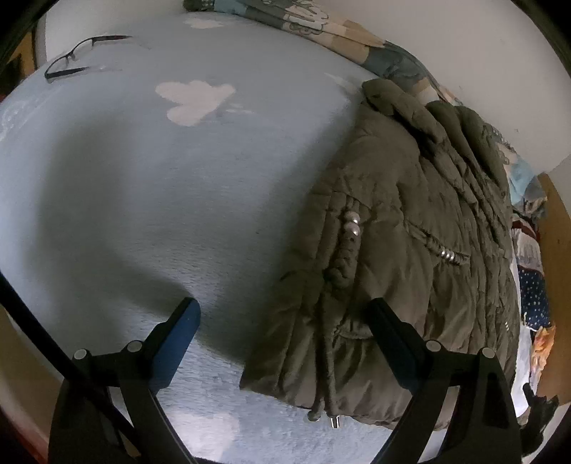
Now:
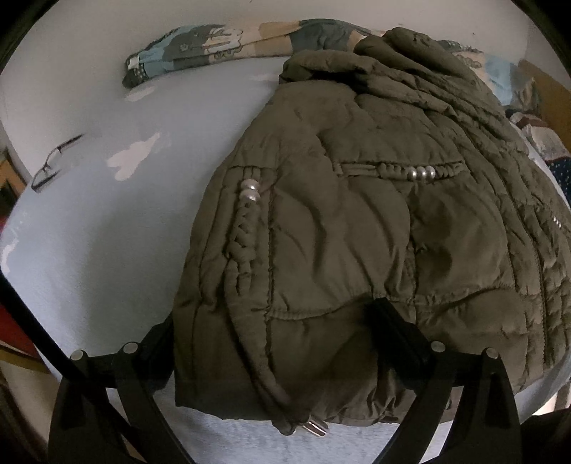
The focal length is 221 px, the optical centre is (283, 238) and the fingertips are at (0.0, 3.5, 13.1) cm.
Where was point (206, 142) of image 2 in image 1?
[291, 131]
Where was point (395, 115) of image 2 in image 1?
[441, 192]
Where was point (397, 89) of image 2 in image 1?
[450, 171]
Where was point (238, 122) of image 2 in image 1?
[321, 125]
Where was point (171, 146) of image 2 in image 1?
[250, 115]
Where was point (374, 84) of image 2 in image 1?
[439, 158]
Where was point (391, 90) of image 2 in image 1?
[447, 170]
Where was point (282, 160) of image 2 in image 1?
[375, 202]
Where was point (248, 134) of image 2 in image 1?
[350, 161]
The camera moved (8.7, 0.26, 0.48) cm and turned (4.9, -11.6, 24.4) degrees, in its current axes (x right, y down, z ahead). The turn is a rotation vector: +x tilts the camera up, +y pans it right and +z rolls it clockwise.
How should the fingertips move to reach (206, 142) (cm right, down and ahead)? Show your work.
In image 1: (291, 131)
Lens distortion: noticeable, but triangulation still works here
Without the rotation = (291, 131) rotated by (-4.9, 11.6, -24.4) degrees = (294, 149)
Parallax in x = 294 - 206 = 88 px
Pixels from centre = 294 - 283 = 11 px
Depth = (focal length * move right - pixels from centre * move ahead) / parallax = (221 * 8.7 - 11 * 0.48) / 88 = (1922.7 - 5.28) / 88 = 1917.42 / 88 = 21.8 cm
Right of the camera ≈ -8.6 cm
Down from the camera ≈ -10.7 cm
Offset = (right, down, depth) - fingertips = (-8.6, -10.7, 21.8) - (0.0, 3.5, 13.1) = (-8.6, -14.2, 8.7) cm
Is that point where the fingertips would close? no
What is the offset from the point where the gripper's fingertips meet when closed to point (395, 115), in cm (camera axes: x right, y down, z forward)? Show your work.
In image 1: (441, 192)
Lens distortion: too large to triangulate
Estimated depth ≈ 18.6 cm
Right of the camera ≈ 11.9 cm
Down from the camera ≈ -13.2 cm
Offset = (right, down, depth) - fingertips = (11.9, -13.2, 18.6) - (0.0, 3.5, 13.1) = (11.9, -16.7, 5.5) cm
Is that point where the fingertips would close? no
